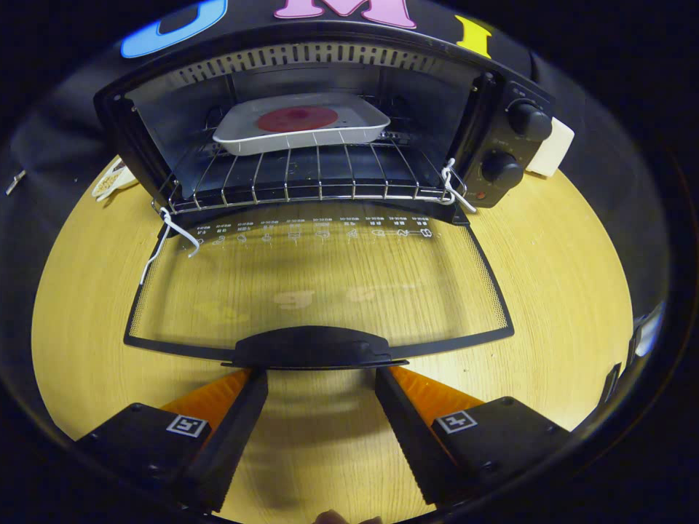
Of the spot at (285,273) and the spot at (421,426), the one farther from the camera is the spot at (285,273).
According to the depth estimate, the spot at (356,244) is 20.6 centimeters from the camera.
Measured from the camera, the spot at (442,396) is 9.4 centimeters away.
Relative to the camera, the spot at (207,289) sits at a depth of 17.3 centimeters.
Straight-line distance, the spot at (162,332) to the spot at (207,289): 6.2 centimeters.
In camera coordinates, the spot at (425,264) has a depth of 20.1 centimeters.
